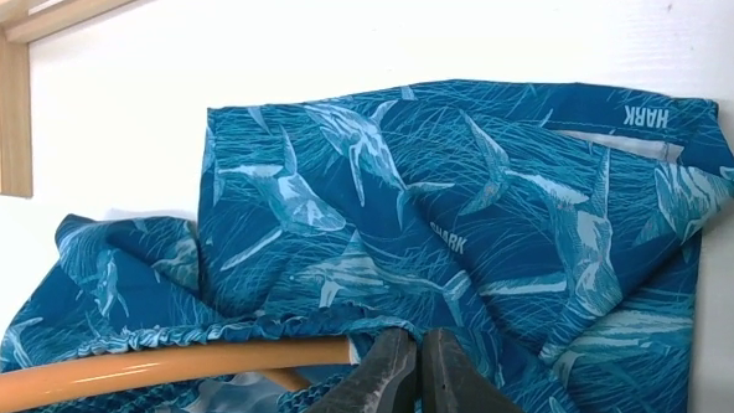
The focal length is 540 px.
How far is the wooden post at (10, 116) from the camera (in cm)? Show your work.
True size ≈ 12.9 cm
Edges: (9, 42), (12, 195)
Apparent size = √((12 − 9)² + (195 − 42)²) = 153 px
Depth = focal length × true size ÷ apparent size = 540 × 12.9 ÷ 153 = 45.5 cm
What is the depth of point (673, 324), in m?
0.245
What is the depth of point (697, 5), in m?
0.246
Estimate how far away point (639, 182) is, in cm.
25.0
